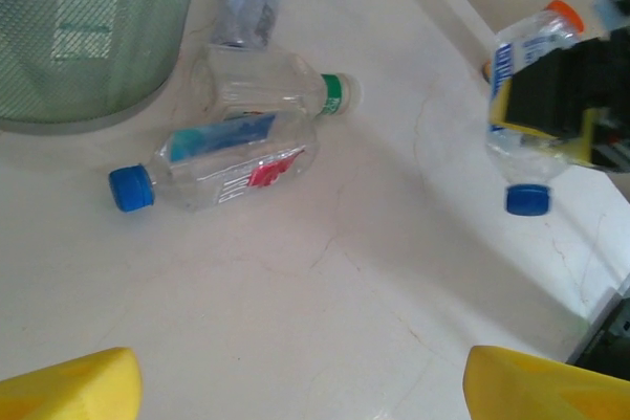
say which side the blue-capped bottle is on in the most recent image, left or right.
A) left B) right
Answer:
A) left
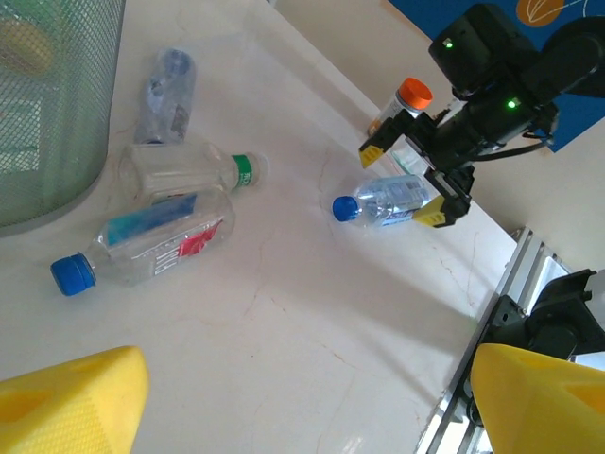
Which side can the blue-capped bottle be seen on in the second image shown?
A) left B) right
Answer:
A) left
